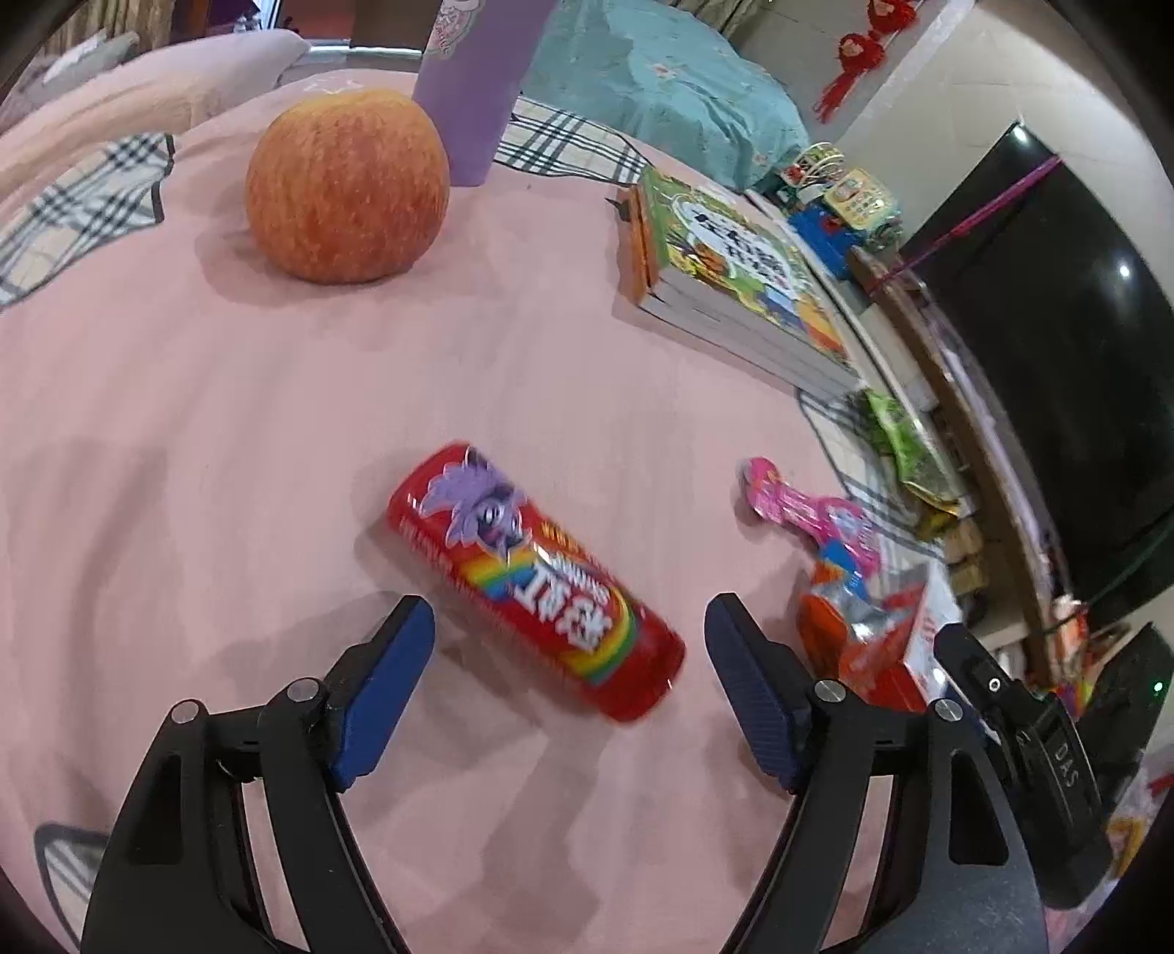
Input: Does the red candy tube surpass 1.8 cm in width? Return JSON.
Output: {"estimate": true}
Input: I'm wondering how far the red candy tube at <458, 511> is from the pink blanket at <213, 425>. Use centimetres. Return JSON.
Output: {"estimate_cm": 9.0}
